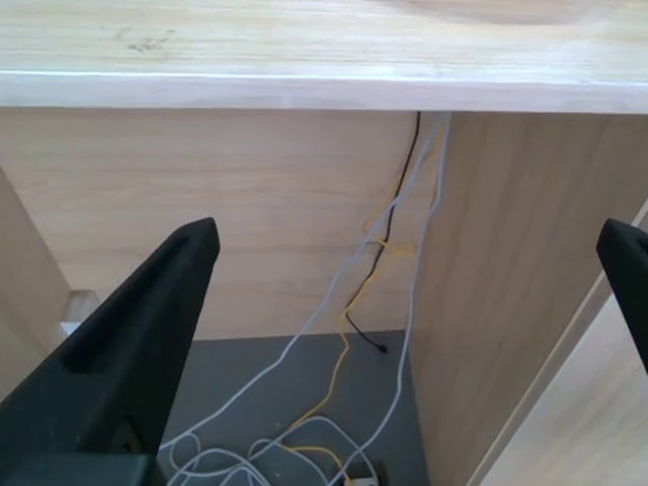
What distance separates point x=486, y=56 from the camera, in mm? 279
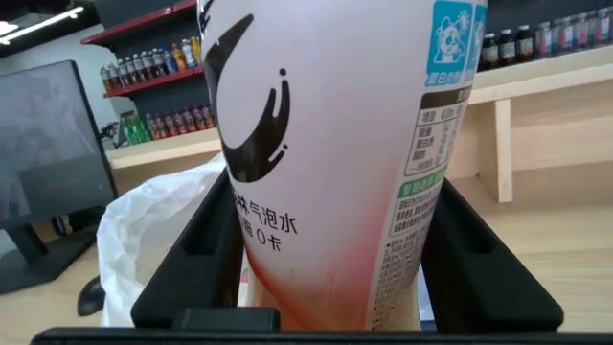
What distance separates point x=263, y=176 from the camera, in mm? 71
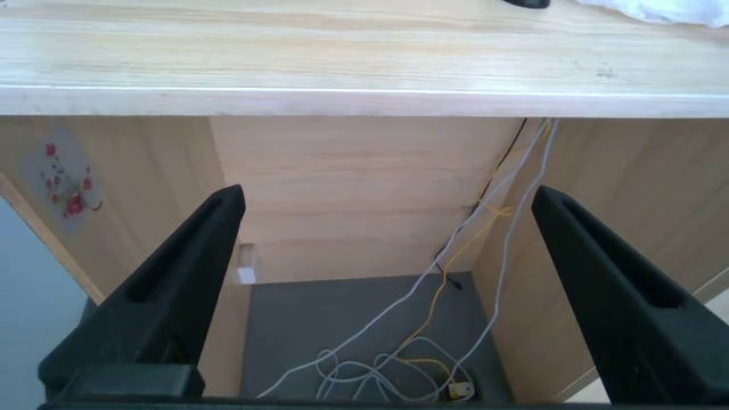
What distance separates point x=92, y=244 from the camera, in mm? 412
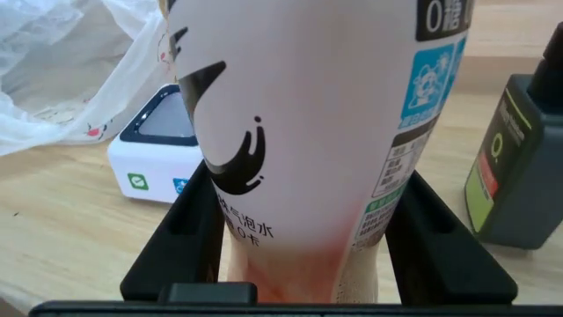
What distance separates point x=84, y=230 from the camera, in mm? 276
